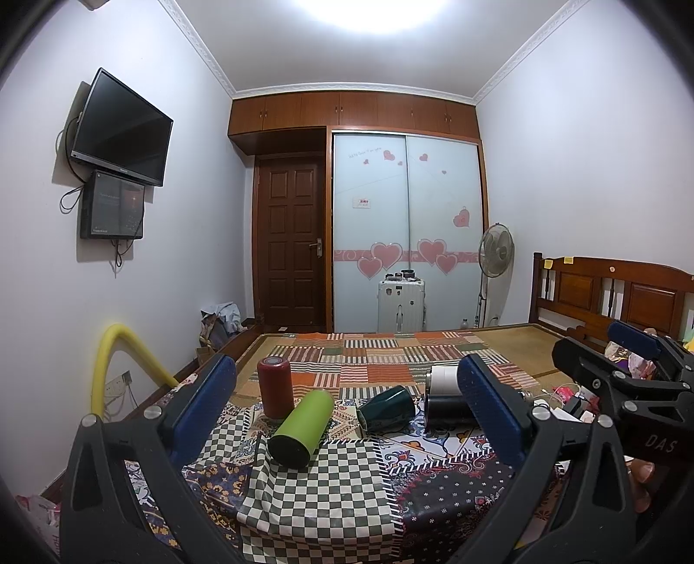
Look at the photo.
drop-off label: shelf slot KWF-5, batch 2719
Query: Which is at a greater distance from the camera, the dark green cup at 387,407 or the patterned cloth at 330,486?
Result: dark green cup
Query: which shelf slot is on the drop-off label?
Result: slot KWF-5
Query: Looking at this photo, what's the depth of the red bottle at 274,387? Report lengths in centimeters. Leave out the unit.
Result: 41.8
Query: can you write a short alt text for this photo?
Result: colourful containers on a patterned bed cover in a bedroom with a wall-mounted screen and a standing fan.
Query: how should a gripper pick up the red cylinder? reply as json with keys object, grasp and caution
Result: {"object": "red cylinder", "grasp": "close the jaws around its sides and lift straight up", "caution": "it stands on soft cloth and could tip, so avoid bumping it or the green one beside it"}
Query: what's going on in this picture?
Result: it's a bedroom seen from between gripper arms, with several cylinder-shaped containers lying or standing on patchwork and checkered cloth over a bed.
